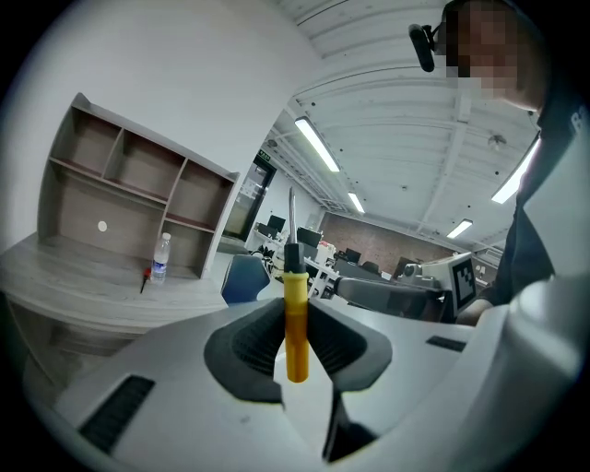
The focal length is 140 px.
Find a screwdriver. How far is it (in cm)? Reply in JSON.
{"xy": [295, 319], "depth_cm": 10.4}
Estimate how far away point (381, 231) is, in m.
4.16
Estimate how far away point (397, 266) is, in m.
3.63
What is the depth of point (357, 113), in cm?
137.6
